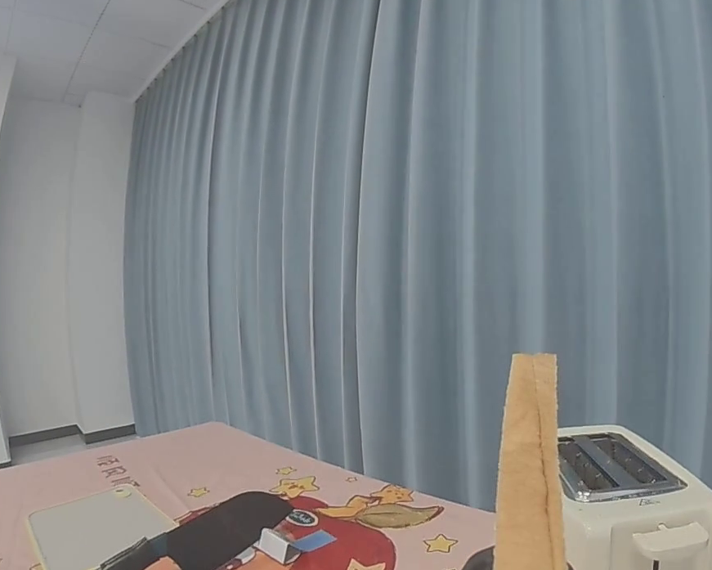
Prompt: Checking: how far is the spot at (151, 231) from the spot at (191, 406) in metres?
Response: 1.28 m.

Prompt: Checking: how far is the spot at (397, 159) from my camera right now in metres?
Response: 1.36 m.

Prompt: Find the distance between the spot at (211, 481) and the camera. I need it in metres.
Response: 0.73 m.

Prompt: The spot at (191, 406): less than 2 m from camera?
Response: No.

